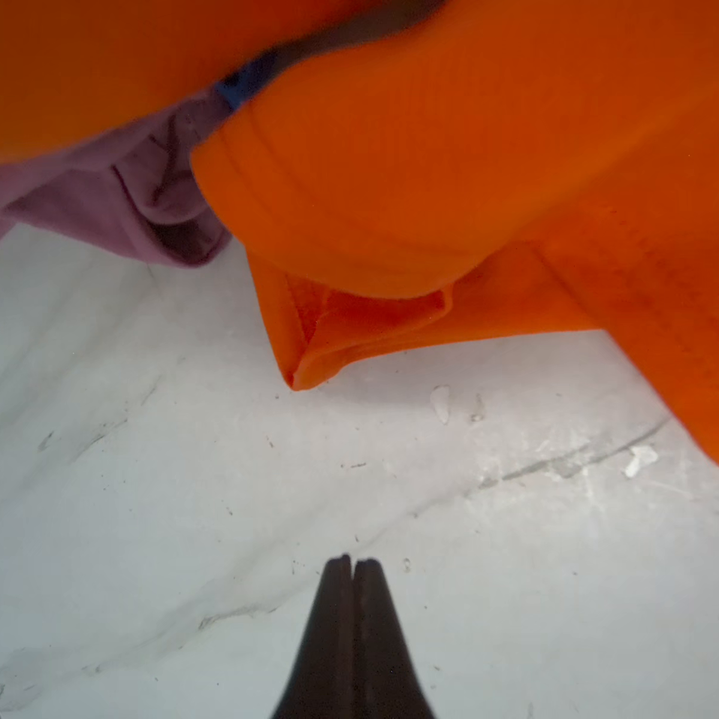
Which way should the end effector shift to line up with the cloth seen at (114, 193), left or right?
left
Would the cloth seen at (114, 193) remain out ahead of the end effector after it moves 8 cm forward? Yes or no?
no
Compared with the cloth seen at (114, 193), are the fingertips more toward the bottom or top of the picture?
bottom
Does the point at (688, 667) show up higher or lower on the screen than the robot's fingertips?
lower
